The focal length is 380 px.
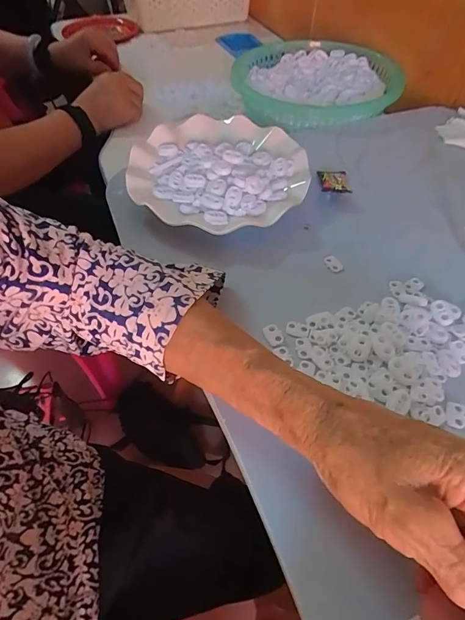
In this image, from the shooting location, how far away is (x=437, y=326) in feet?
1.017

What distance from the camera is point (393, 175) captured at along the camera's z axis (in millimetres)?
486

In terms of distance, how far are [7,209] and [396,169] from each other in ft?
1.456

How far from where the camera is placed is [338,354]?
11.75 inches

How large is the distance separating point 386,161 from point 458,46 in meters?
0.225

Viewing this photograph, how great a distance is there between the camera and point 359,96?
558 mm

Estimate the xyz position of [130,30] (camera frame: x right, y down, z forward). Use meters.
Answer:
(-0.259, -0.710, 0.975)

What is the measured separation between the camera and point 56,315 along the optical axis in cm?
27.7

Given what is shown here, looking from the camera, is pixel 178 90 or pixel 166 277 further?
pixel 178 90

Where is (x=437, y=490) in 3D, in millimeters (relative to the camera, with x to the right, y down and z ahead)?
(89, 79, 167)

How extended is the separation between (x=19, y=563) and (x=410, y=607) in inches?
10.42

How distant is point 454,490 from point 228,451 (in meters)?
0.864

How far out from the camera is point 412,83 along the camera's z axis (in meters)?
0.627

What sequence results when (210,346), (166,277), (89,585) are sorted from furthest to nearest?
(89,585), (166,277), (210,346)

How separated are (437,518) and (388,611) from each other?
0.091 meters

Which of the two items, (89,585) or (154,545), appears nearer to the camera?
(89,585)

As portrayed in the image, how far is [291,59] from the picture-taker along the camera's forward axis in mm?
679

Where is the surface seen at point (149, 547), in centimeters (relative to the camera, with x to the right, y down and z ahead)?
(-8.9, 25.2, 40.9)

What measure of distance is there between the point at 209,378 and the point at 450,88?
2.226ft

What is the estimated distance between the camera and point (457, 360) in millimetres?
294

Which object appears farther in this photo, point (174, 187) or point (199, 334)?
point (174, 187)

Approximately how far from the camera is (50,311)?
27.4 centimetres

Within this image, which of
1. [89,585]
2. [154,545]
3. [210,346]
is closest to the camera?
[210,346]
